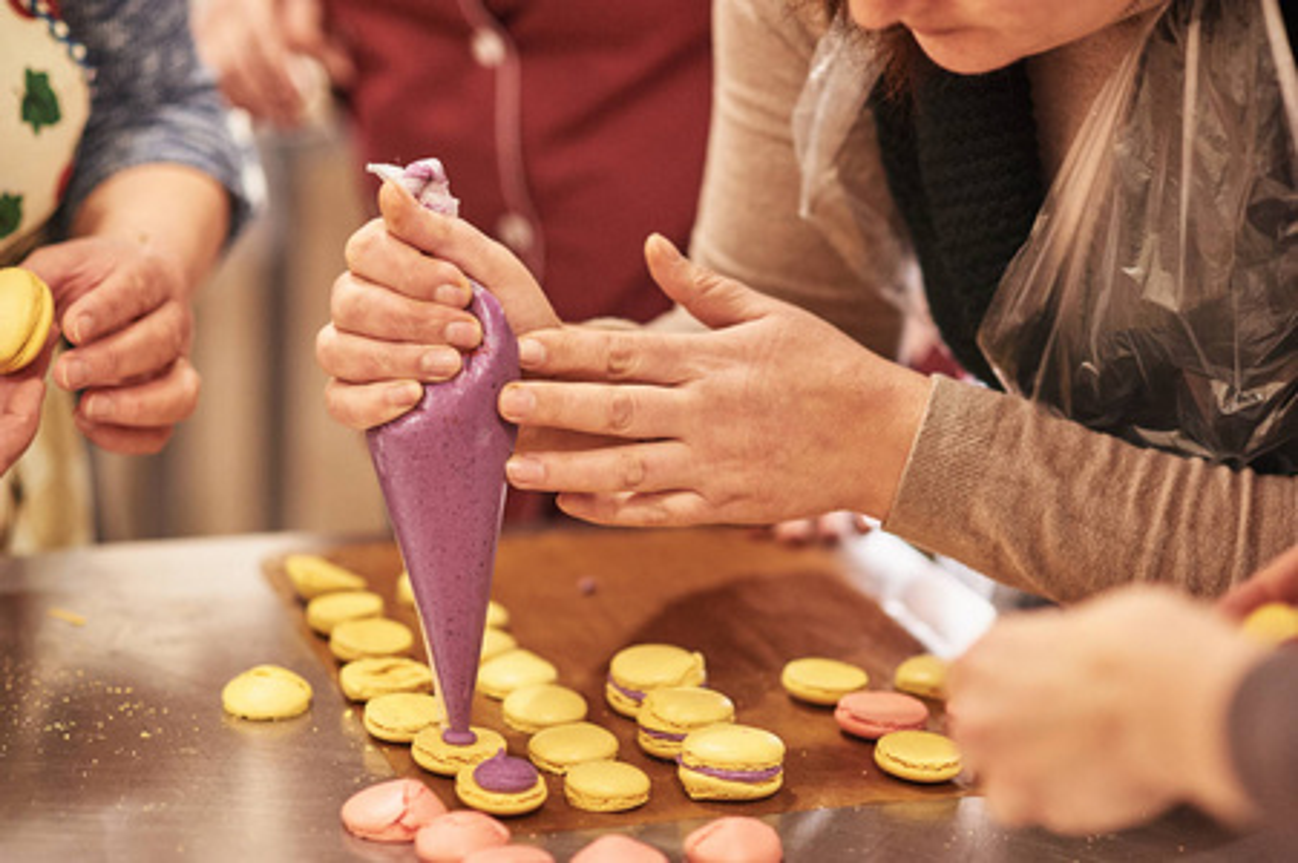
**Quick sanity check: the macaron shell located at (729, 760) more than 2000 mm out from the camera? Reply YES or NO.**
NO.

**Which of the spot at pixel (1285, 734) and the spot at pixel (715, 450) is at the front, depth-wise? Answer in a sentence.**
Pretty sure it's the spot at pixel (1285, 734).

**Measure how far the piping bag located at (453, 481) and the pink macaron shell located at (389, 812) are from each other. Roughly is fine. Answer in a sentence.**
I get 140 mm.

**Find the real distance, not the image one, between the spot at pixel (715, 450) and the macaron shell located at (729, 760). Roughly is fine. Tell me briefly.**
About 136 mm, straight-line.

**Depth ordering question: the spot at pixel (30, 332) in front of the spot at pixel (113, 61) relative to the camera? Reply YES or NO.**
YES.

